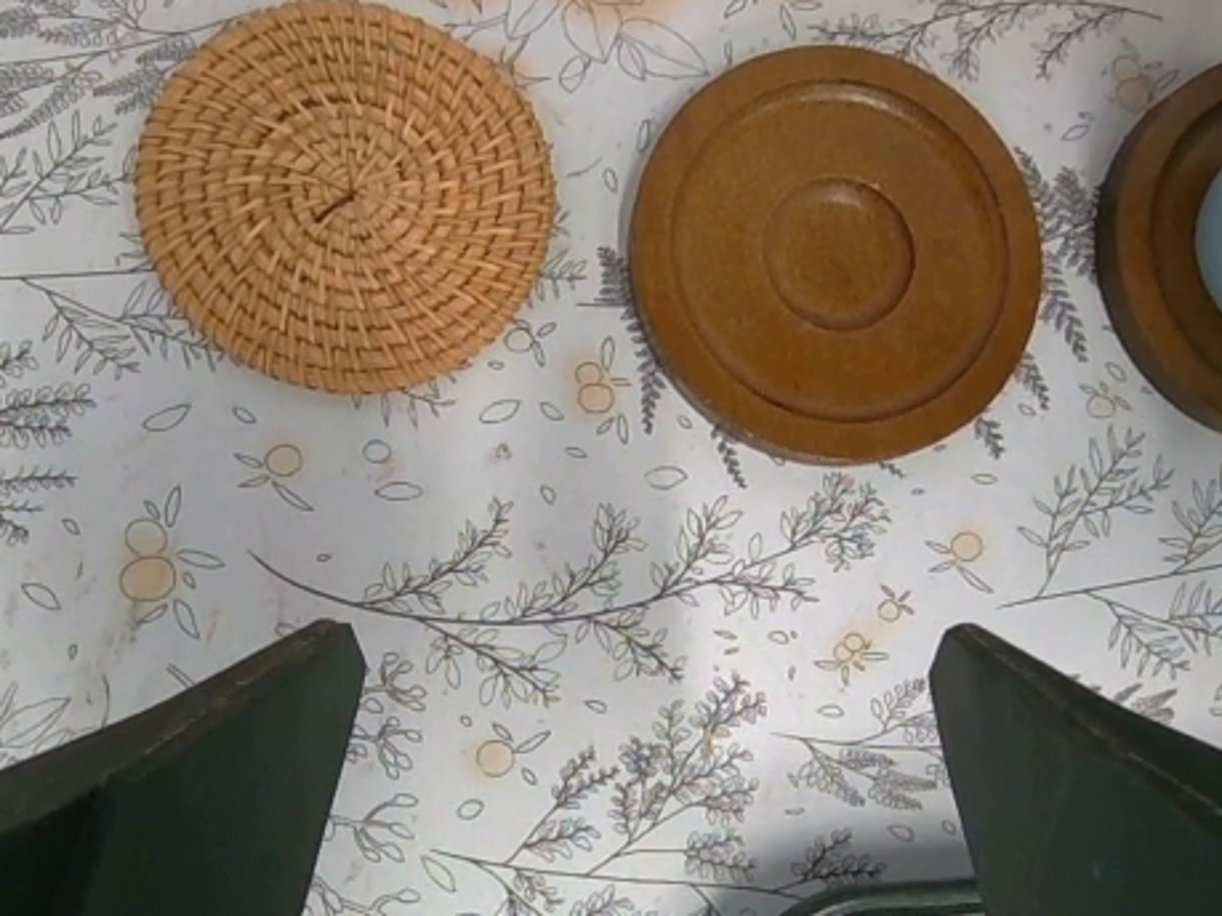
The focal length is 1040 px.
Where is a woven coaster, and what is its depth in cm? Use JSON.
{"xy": [347, 193], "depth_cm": 25.1}
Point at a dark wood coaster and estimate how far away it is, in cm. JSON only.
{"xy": [837, 246], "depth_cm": 27.0}
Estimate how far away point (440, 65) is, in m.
0.26
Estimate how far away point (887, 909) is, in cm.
24.7
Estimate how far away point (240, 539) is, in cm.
24.9
